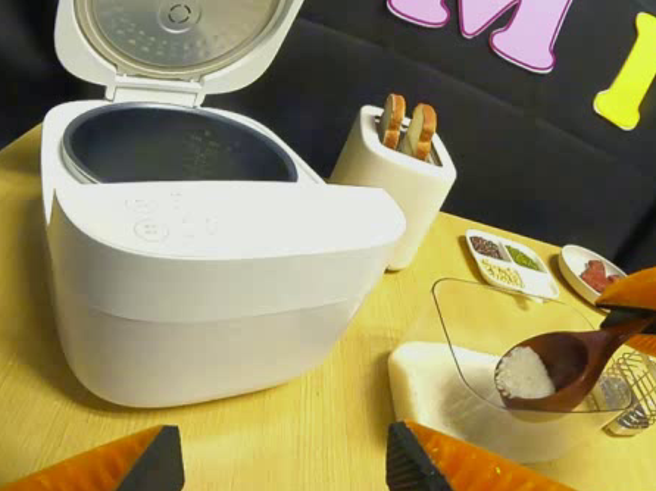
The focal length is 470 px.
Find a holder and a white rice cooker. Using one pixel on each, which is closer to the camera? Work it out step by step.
Holder: pixel (416, 180), depth ≈ 51.7 cm
White rice cooker: pixel (214, 253), depth ≈ 23.6 cm
Compare the depths: 23.6 < 51.7
Closer to the camera: white rice cooker
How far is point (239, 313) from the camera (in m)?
0.271
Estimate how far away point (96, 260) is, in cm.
22.2
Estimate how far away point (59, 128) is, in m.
0.372
